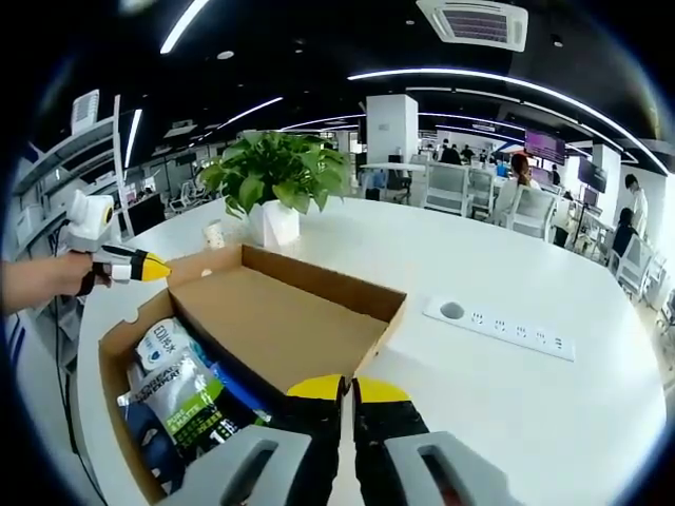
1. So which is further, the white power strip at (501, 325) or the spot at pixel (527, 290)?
Farther: the spot at pixel (527, 290)
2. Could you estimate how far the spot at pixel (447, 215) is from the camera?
That's 78.3 cm.
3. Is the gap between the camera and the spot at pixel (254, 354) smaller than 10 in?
yes
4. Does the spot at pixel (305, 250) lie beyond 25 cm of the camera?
yes
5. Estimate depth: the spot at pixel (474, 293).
I'd say 36.3 cm.
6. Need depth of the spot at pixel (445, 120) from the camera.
Depth: 491.0 cm.
